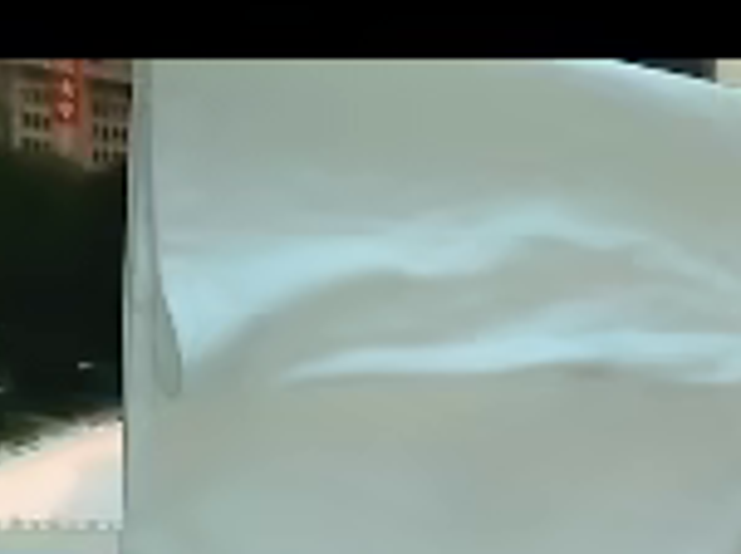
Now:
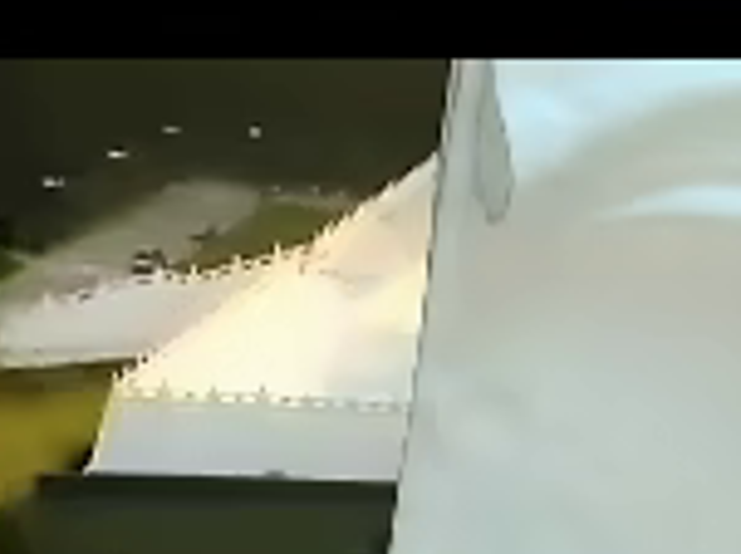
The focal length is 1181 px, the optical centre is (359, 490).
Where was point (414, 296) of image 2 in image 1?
[113, 461]
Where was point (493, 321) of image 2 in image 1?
[184, 475]
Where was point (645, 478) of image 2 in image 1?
out of view
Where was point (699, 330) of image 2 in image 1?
[364, 467]
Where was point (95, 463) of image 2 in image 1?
out of view
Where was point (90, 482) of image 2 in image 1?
out of view
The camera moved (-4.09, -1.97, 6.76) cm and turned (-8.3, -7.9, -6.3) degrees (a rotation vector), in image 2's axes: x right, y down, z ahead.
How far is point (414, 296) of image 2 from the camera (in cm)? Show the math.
Match in image 1: (113, 461)
Lens distortion: small
Corrected for the turn = (113, 461) rotated by (8.3, 7.9, 6.3) degrees = (291, 272)
Shift in x = 291 - 414 = -123 px
Pixels from centre = 291 - 359 = -68 px
Depth = (focal length · move right - pixels from centre · move ahead) / shift = (1181 · (-4.09) - (-68) · 6.76) / (-123) = (-4830.29 - (-459.68)) / (-123) = -4370.61 / (-123) = 35.5 cm
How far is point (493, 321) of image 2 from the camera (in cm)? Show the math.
Match in image 1: (184, 475)
Lens distortion: small
Corrected for the turn = (184, 475) rotated by (8.3, 7.9, 6.3) degrees = (359, 293)
Shift in x = 359 - 493 = -134 px
Pixels from centre = 359 - 359 = 0 px
Depth = (focal length · move right - pixels from centre · move ahead) / shift = (1181 · (-4.09) - 0 · 6.76) / (-134) = (-4830.29 - 0) / (-134) = -4830.29 / (-134) = 36.0 cm
